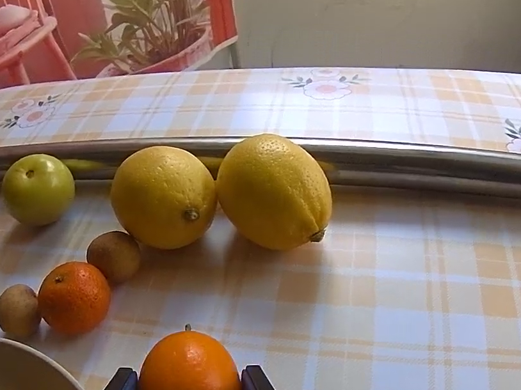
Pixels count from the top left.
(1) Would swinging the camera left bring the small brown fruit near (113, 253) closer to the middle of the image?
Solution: yes
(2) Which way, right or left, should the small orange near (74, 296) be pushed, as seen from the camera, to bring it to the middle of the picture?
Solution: right
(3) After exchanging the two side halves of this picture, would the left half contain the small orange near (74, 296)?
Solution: no
